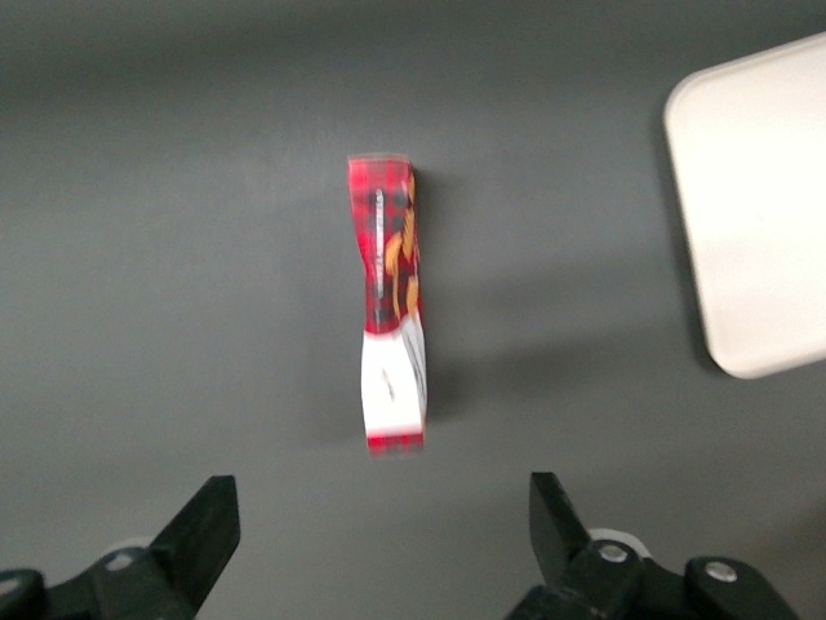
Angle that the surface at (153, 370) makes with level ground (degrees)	0
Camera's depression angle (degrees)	81
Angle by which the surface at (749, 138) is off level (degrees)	0
